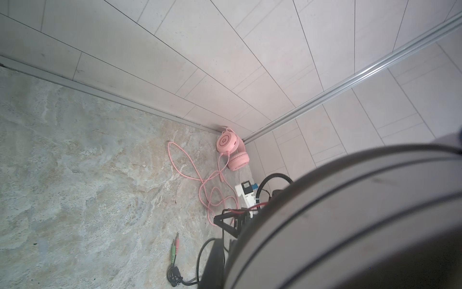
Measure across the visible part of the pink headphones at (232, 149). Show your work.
Physical size: about 16.5 cm
Edges: (222, 133), (243, 166)
Apparent size = sqrt((243 - 222)^2 + (166 - 133)^2) = 39 px
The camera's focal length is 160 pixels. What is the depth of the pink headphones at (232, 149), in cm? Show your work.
Distance from the camera = focal length * physical size / apparent size = 160 * 16.5 / 39 = 67.7 cm
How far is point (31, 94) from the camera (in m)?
0.314
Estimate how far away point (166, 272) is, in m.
0.377
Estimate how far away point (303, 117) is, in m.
0.819
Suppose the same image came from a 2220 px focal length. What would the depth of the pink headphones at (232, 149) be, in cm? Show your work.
Distance from the camera = focal length * physical size / apparent size = 2220 * 16.5 / 39 = 939.2 cm
